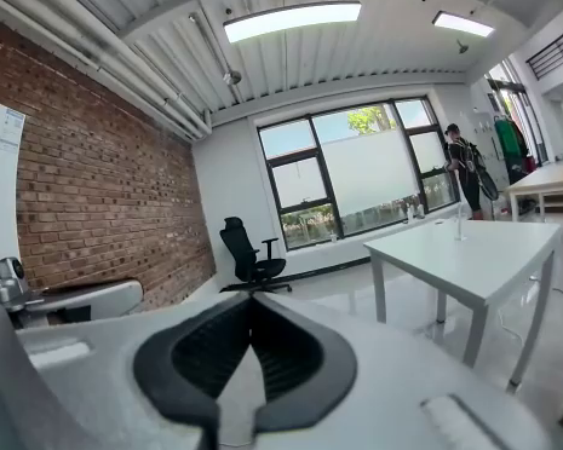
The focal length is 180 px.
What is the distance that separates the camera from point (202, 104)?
2172 mm

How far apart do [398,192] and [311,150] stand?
5.512 feet

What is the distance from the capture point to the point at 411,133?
2.799 metres

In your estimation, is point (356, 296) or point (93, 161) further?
point (356, 296)

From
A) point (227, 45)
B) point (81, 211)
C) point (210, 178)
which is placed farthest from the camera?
point (210, 178)

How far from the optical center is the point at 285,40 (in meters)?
1.405

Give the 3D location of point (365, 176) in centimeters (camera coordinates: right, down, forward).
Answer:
(141.0, -78.6, 292.0)

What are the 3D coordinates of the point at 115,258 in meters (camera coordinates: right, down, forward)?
(-1.178, 0.279, 1.005)

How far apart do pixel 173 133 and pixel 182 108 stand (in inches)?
24.03

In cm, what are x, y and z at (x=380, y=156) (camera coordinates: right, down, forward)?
(173.4, -112.3, 289.1)

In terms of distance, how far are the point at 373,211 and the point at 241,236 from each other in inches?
86.19

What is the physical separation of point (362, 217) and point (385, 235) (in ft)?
1.539

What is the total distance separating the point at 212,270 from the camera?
8.572 ft

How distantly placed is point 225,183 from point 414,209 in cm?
326.9

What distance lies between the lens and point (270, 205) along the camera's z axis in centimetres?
270.9

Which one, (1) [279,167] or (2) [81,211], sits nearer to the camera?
(2) [81,211]

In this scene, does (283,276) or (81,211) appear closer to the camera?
(81,211)

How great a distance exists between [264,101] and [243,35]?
149.7 centimetres

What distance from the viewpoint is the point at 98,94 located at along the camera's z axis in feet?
2.718

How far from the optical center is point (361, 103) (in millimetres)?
2753

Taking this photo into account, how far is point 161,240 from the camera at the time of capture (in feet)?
5.218

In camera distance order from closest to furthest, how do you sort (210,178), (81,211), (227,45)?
(81,211) < (227,45) < (210,178)

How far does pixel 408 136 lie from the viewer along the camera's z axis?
2789 millimetres
